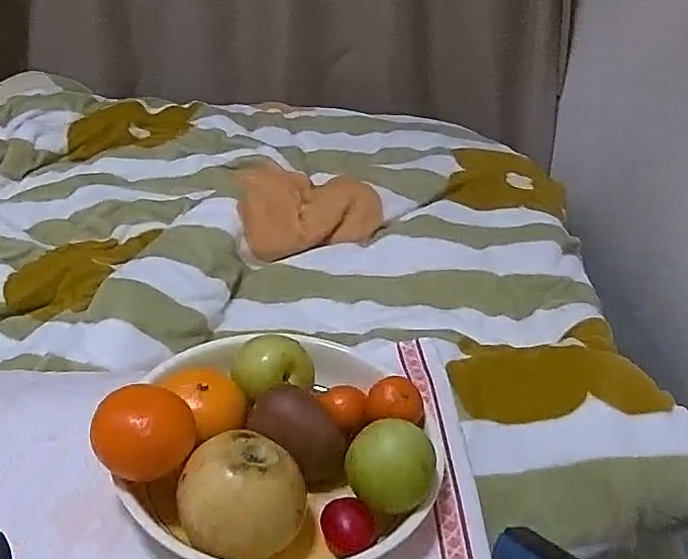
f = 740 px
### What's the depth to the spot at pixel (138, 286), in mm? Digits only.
850

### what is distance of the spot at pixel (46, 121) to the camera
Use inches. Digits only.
49.6

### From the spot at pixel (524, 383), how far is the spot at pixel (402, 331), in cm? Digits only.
21.7

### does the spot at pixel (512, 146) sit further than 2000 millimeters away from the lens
nope

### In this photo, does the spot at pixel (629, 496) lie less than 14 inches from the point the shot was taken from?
nope

